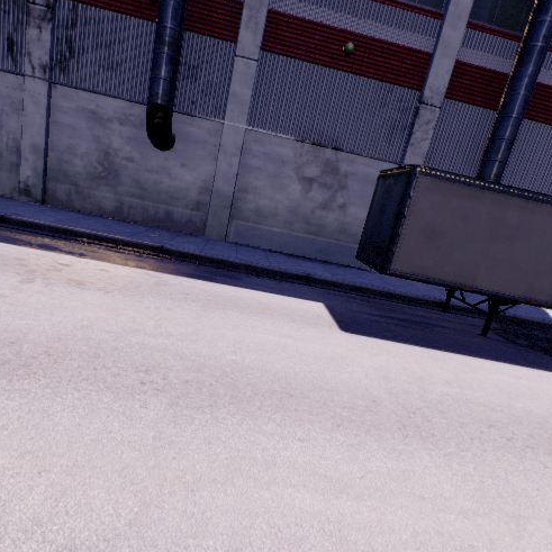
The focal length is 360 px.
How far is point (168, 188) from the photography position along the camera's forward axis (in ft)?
51.9

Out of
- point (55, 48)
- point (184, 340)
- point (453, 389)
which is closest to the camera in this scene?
point (184, 340)

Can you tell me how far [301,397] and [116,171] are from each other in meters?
14.2

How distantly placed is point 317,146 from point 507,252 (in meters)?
9.08

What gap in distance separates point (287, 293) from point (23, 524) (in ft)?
27.6

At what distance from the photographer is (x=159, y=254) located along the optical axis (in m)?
11.5

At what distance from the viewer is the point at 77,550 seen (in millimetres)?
2244

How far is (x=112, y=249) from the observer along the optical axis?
11114mm

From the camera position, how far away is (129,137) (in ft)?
49.9

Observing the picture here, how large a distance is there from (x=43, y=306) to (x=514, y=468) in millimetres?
7159

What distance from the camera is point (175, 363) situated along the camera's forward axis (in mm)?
4973

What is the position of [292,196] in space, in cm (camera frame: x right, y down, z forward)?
(72, -356, 1647)

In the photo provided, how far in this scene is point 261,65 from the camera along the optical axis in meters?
15.2

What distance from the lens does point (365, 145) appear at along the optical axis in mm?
16324

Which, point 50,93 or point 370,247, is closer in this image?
point 370,247

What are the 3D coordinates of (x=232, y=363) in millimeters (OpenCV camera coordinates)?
(-674, 1339, 5368)

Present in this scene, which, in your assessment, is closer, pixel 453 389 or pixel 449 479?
pixel 449 479

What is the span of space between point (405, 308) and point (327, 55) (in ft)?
35.8

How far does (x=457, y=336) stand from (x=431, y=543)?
25.6ft

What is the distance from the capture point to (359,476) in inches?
142

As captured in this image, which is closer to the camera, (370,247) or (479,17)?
(370,247)

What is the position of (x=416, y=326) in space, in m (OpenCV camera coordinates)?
(3.83, 1.42, 10.03)

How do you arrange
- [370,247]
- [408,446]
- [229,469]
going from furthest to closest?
1. [370,247]
2. [408,446]
3. [229,469]
